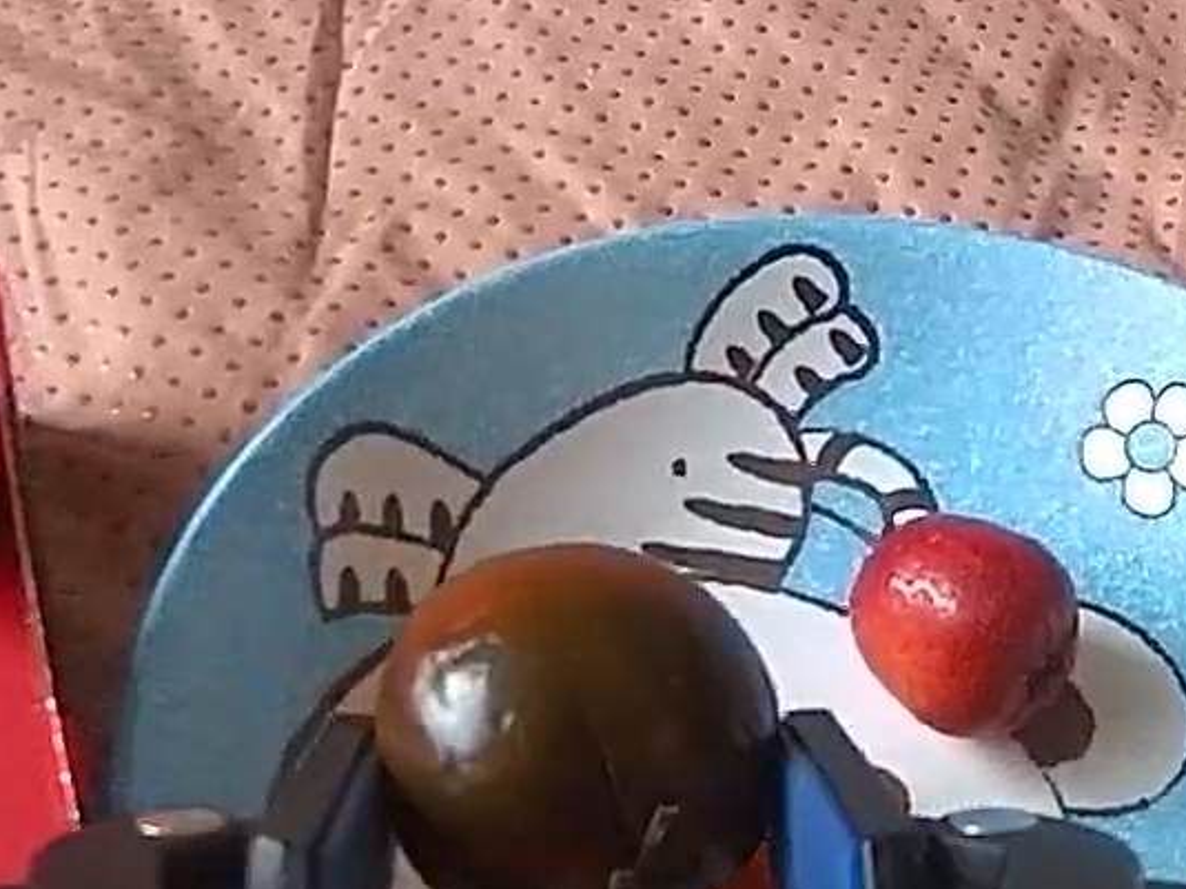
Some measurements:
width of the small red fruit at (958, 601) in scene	32 mm
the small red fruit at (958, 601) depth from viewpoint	212 mm
